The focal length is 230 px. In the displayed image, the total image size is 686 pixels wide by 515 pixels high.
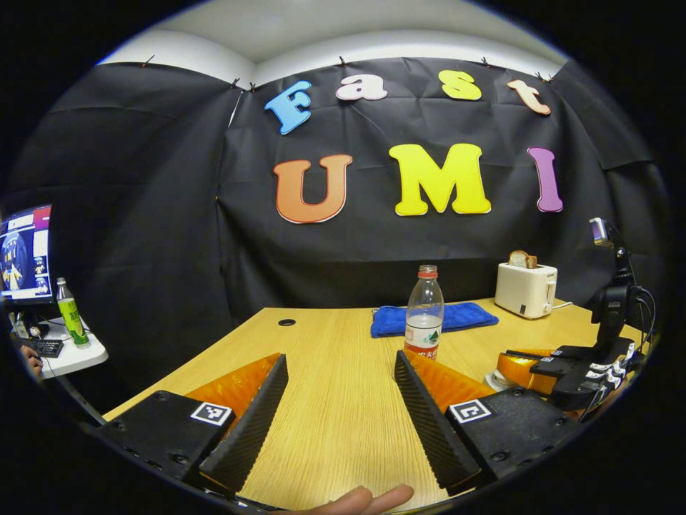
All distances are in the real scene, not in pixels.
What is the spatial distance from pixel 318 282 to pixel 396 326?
1.115 feet

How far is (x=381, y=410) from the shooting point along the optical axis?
24.2cm

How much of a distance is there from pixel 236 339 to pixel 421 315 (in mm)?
427

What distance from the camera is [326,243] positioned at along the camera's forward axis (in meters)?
0.741

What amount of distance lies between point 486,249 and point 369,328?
1.559 ft

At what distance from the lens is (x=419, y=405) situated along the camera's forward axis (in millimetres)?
86

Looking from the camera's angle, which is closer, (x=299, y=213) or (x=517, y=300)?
(x=517, y=300)

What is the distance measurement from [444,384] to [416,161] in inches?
30.08

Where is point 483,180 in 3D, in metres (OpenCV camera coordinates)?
(0.477, -0.299, 0.623)

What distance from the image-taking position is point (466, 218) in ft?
2.138

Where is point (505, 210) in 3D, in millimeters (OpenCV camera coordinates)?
(552, -183, 611)

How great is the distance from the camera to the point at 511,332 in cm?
40.5

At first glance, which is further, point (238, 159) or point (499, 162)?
point (238, 159)

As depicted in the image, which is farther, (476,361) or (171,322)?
(171,322)

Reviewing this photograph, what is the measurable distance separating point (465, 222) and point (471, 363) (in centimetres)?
50.3

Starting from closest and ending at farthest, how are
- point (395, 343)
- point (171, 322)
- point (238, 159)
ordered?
point (395, 343) → point (171, 322) → point (238, 159)

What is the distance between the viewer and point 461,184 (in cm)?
64.6

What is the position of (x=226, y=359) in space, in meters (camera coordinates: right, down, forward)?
(-0.235, 0.231, 0.368)

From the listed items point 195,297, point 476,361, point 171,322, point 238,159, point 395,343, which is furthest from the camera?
point 238,159

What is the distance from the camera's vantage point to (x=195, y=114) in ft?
1.967

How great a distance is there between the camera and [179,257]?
2.023 ft

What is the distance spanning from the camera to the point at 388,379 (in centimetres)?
32.1

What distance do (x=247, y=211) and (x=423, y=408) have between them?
0.830 metres
